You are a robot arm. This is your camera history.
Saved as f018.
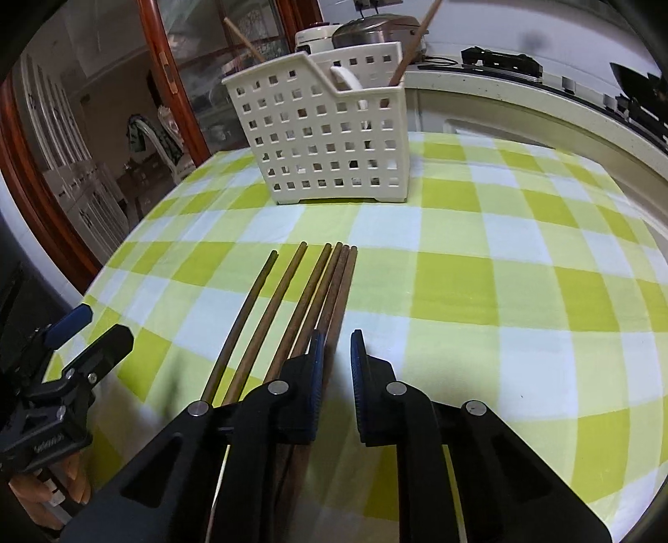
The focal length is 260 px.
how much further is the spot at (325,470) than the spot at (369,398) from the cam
1.0 inches.
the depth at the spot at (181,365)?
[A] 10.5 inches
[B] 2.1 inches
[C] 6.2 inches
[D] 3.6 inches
C
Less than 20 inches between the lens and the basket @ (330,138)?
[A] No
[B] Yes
B
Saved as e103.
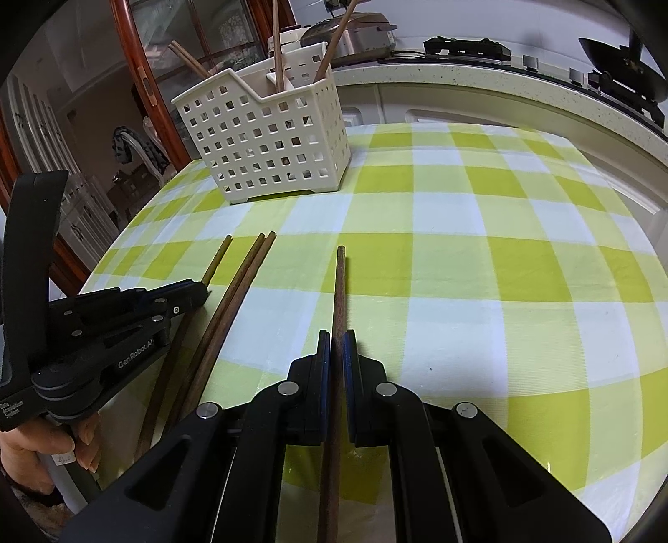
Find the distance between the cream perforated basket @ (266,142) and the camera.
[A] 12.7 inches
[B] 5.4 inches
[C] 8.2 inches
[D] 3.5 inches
C
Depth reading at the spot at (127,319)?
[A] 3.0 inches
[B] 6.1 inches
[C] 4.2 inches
C
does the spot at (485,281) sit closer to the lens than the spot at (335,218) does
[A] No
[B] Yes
B
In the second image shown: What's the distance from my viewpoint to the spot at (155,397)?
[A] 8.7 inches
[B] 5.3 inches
B
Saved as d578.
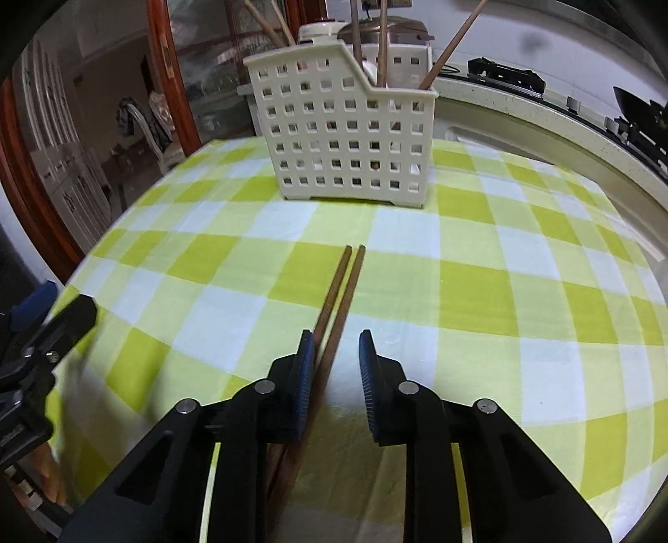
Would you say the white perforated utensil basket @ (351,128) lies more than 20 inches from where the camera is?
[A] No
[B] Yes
A
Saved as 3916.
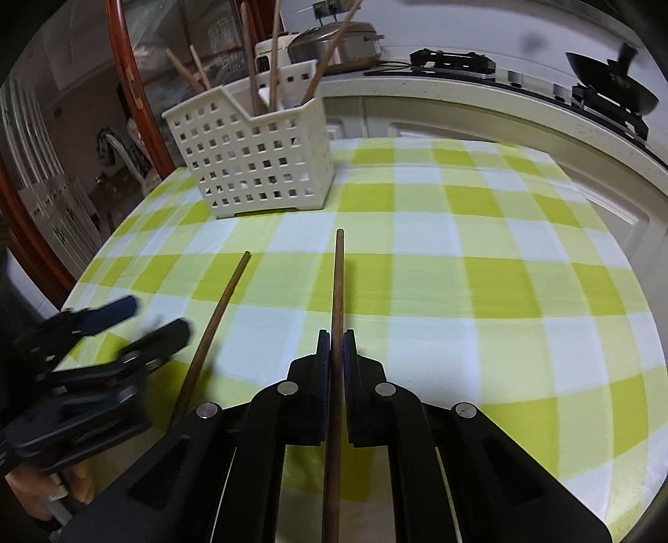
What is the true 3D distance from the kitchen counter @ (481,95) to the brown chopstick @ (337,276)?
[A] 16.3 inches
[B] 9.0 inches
A
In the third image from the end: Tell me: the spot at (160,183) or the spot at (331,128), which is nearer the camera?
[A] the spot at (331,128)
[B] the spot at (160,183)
A
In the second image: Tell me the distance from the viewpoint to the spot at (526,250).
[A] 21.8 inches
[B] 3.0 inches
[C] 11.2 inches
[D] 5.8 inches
D
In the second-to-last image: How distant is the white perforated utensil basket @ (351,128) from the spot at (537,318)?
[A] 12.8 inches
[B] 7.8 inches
B
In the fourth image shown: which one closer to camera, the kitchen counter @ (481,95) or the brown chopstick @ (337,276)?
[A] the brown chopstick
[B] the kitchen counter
A
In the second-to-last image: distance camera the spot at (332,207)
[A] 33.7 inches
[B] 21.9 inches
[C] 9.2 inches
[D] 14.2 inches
C
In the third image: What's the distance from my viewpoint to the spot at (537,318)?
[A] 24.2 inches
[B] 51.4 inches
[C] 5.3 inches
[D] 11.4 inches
C
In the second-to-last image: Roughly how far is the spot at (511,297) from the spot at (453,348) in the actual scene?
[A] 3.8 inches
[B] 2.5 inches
B
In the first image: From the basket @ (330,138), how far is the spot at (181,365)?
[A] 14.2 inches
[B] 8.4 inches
B
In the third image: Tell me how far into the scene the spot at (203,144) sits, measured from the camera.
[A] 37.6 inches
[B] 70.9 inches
A
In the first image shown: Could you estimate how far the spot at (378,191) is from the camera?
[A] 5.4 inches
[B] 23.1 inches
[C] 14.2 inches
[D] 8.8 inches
D
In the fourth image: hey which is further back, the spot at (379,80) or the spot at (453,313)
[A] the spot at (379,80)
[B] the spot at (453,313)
A
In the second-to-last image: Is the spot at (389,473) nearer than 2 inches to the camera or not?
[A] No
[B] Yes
A
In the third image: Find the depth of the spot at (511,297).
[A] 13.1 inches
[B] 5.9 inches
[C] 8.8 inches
B
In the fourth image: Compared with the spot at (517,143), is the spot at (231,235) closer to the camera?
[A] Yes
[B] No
A
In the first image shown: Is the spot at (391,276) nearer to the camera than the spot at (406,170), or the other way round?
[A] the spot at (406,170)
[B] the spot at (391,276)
B
